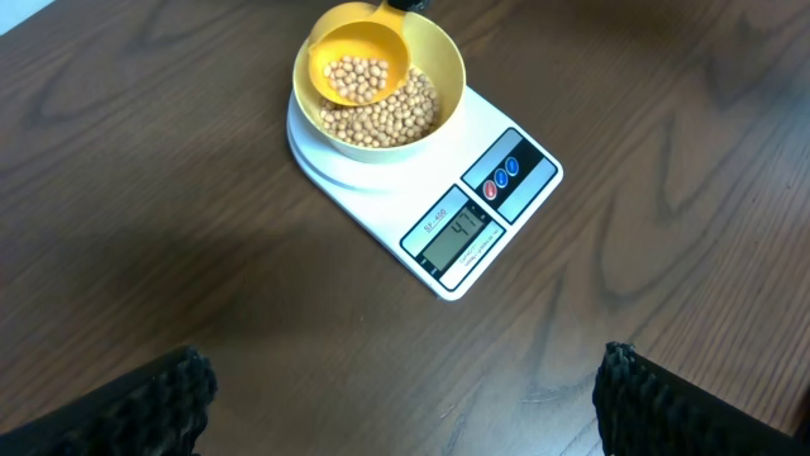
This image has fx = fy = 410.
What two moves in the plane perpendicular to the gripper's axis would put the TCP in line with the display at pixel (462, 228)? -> right 1.7 in and down 2.7 in
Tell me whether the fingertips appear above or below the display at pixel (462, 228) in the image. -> below
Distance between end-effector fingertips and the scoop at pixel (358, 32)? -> 10.6 in
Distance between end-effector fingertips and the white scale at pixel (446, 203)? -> 9.2 in
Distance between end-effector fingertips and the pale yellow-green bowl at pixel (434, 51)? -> 10.7 in
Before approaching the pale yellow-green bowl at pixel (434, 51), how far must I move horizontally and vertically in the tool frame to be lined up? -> right 0.8 in and up 2.2 in
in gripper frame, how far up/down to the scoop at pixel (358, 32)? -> up 2.7 in
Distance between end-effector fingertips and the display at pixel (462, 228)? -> 9.0 in
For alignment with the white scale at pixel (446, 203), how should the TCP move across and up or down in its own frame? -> right 1.2 in and down 2.0 in
